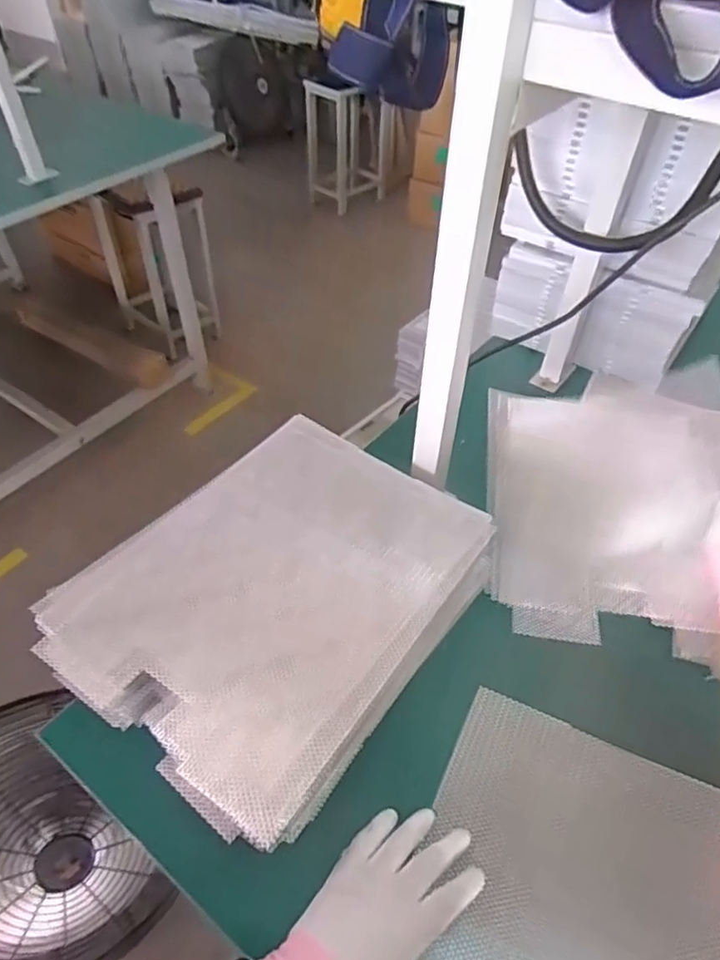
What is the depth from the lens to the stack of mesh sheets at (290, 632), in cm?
56.4
